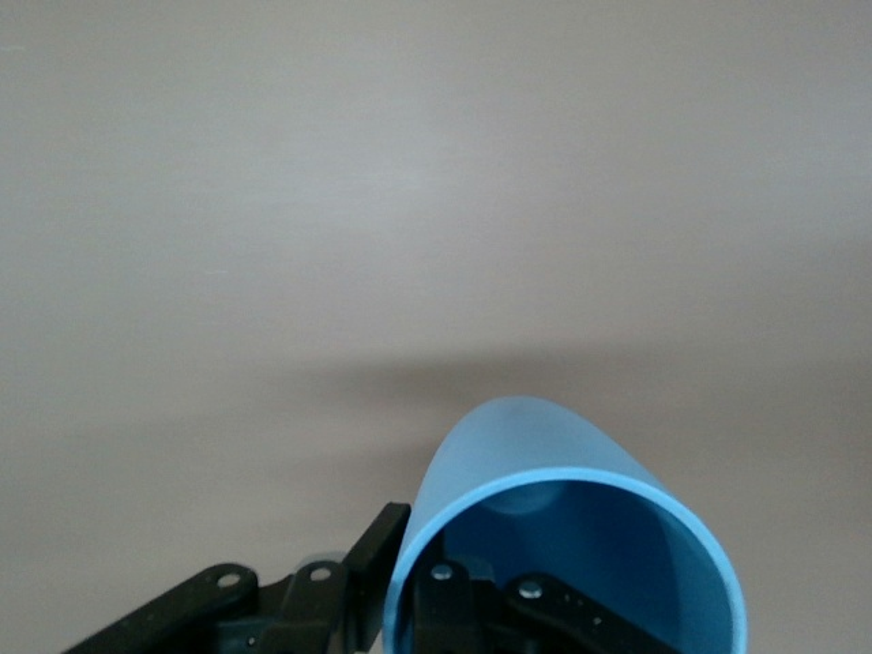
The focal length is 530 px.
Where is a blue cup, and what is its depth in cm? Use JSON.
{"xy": [534, 518], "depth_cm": 23.7}
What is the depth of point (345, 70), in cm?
31.9
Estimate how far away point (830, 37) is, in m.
0.329
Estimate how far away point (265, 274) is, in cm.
33.6
